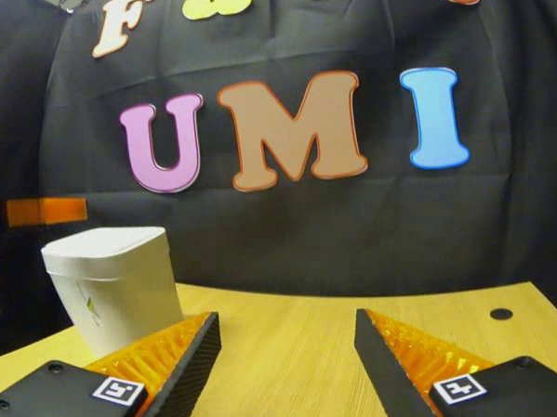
Say which is nearer to the lens: the point at (x=352, y=264) or the bin located at (x=113, y=286). the bin located at (x=113, y=286)
please estimate depth for the point at (x=276, y=200)
Answer in cm. Roughly is fine. Spell it out. seventy-five centimetres
Not the pixel distance, the real one: how far is the bin located at (x=113, y=286) from the point at (x=276, y=200), in cm? Roughly is fine. Spell it out. forty-six centimetres
distance from camera to the point at (x=56, y=56), in cm? Roughly is fine. Spell it out. eighty-six centimetres
What's the range from the camera to the point at (x=131, y=41), in cm? Roughly is fine. Spell it out. seventy-eight centimetres
In this photo, does the point at (x=165, y=181) lie less than 150 centimetres from the point the shot was taken from? yep
I want to know how far the point at (x=107, y=124) is from the camera. Answer in cm. Roughly is fine. Spell it out. eighty-three centimetres
